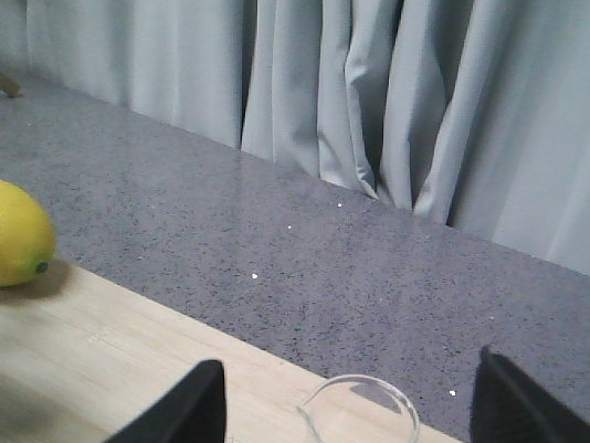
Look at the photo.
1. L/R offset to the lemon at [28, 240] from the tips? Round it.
Left 0.20 meters.
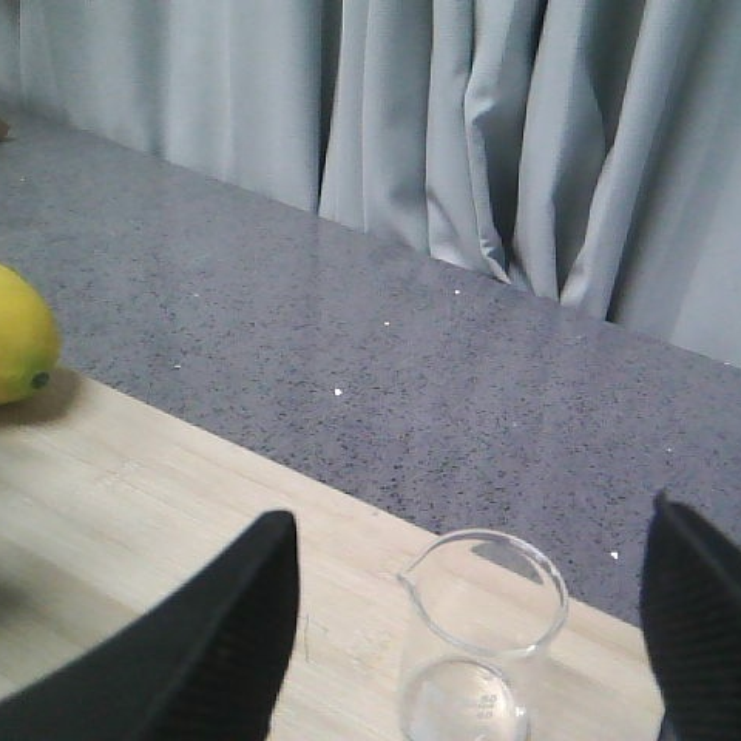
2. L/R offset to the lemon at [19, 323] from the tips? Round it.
Left 0.20 meters.
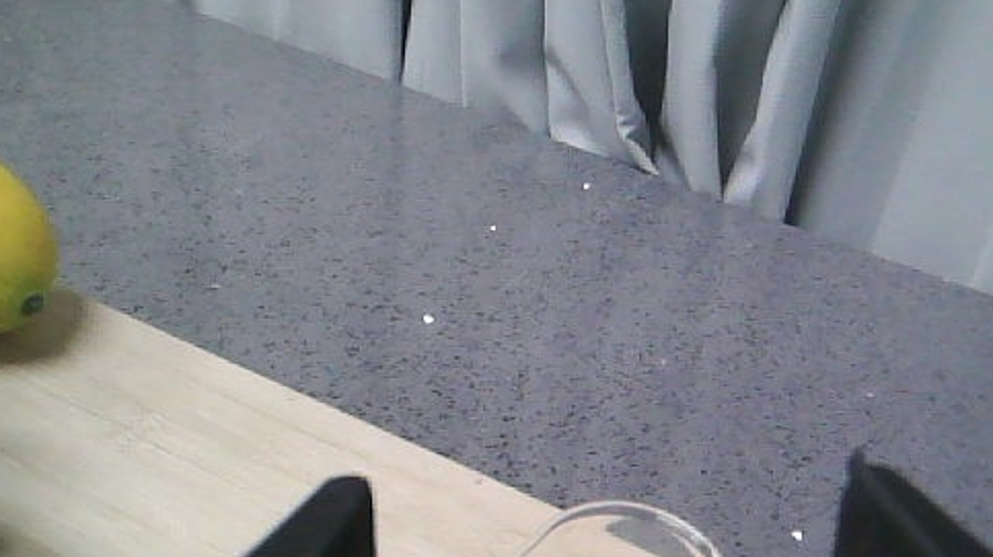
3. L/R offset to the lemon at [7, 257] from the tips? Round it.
Left 0.20 meters.
